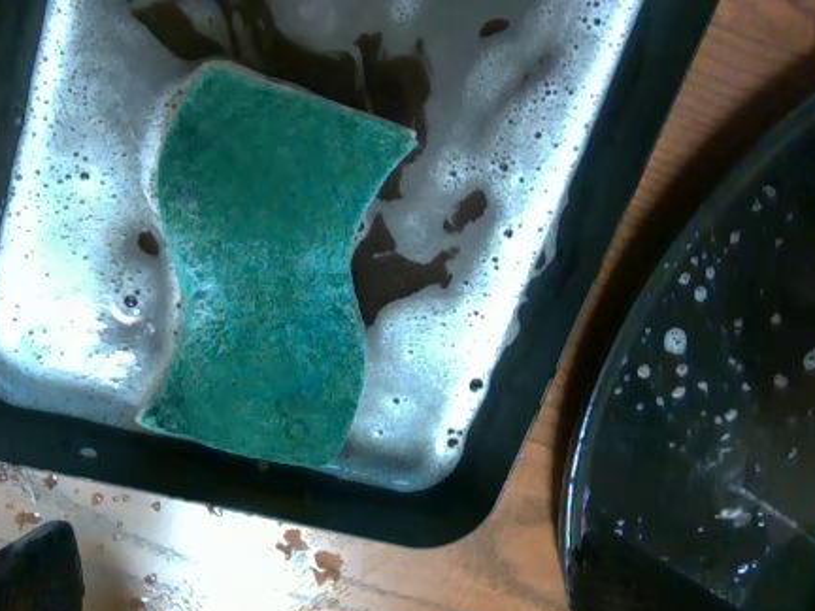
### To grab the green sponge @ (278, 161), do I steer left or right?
left

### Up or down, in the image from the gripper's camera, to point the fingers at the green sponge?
up

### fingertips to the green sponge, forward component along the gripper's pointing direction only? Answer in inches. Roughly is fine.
5

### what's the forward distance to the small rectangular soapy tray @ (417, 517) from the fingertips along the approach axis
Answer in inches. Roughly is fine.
4

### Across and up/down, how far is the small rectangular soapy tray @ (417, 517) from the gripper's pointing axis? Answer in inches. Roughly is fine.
right 1 and down 3

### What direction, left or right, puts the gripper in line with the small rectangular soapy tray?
right

